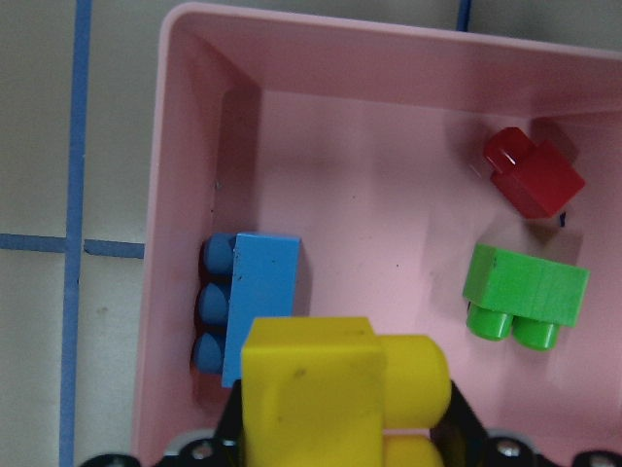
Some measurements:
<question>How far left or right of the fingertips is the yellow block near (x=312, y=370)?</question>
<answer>Looks like 1.2 centimetres to the left.</answer>
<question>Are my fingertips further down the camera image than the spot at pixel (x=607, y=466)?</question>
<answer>No.</answer>
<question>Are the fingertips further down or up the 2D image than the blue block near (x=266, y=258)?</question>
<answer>In the 2D image, the fingertips appear further down.</answer>
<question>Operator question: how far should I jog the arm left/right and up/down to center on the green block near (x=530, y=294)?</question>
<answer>12.0 centimetres to the right and 0.8 centimetres up, then it's aligned.</answer>
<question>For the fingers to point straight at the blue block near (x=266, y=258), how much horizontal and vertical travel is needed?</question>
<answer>4.1 centimetres to the left and 3.1 centimetres up to line up with the blue block near (x=266, y=258).</answer>
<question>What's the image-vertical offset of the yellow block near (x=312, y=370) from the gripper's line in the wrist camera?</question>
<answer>Approximately 2.8 centimetres up.</answer>
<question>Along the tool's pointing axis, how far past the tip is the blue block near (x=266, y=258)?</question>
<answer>11.4 centimetres.</answer>
